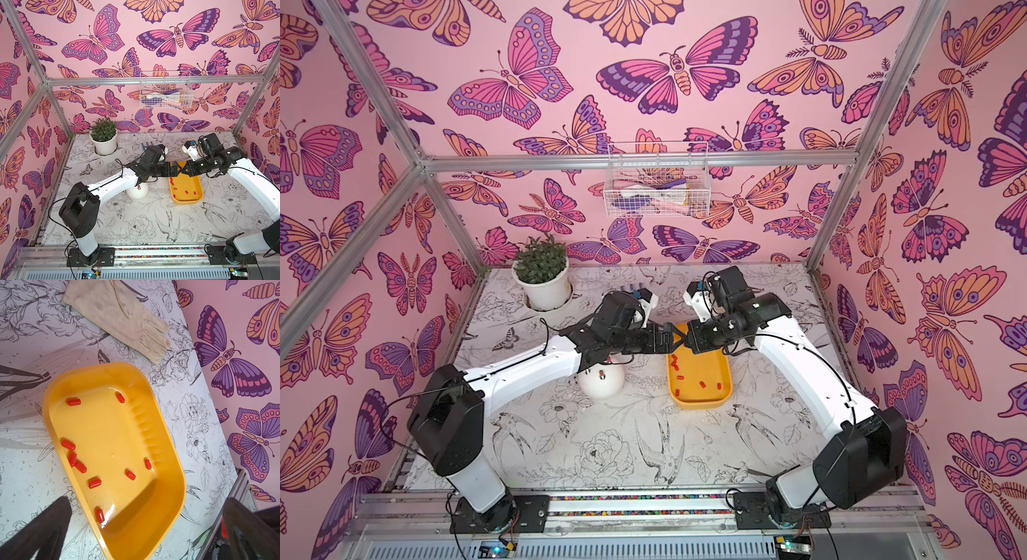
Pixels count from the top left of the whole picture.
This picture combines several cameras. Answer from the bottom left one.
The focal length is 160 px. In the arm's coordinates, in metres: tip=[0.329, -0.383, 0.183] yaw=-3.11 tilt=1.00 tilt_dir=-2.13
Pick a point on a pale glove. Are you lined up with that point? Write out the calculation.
Pale glove: pixel (125, 316)
Going straight down, the gripper lands at: (68, 486)
Error right in the picture ≈ 0.067 m
Error up in the picture ≈ 0.322 m
Picture right, in the arm's axes = (cos(yaw), sin(yaw)) = (cos(-3.11), sin(-3.11)) = (-1.000, -0.032)
Picture up, in the arm's axes = (-sin(yaw), cos(yaw)) = (0.032, -1.000)
Move = error right × picture right + error up × picture up = 0.067 × (-1.000, -0.032) + 0.322 × (0.032, -1.000) = (-0.057, -0.324) m
Goal = tip + move = (0.329, -0.383) + (-0.057, -0.324) = (0.272, -0.707) m
Length of the move = √((-0.057)² + (-0.324)²) = 0.329 m
Lined up (within 0.02 m)? 0.329 ≥ 0.02, so no
